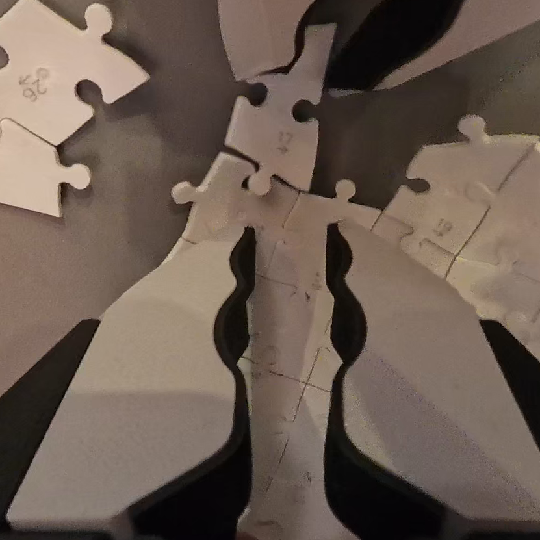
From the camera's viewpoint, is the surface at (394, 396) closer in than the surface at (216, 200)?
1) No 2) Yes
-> 2
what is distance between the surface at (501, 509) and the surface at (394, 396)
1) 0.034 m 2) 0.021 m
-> 2
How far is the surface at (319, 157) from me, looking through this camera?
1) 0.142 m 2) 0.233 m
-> 1
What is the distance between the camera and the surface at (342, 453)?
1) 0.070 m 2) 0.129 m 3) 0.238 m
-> 1
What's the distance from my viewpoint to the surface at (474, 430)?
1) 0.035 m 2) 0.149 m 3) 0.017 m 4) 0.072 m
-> 4
